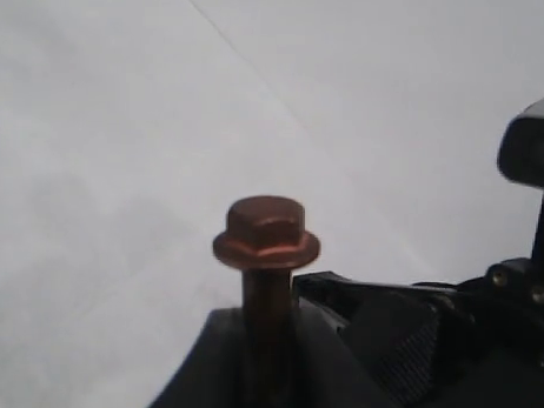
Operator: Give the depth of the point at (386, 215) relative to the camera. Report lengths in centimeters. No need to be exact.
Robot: 67 centimeters
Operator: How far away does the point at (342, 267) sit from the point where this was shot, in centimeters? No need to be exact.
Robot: 58 centimeters
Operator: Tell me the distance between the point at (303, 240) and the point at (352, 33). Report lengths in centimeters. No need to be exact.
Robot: 54 centimeters
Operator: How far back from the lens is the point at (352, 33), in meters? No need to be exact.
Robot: 0.61 meters
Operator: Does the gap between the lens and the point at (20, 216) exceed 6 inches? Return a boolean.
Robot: True
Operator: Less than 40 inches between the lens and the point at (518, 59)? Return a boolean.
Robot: True
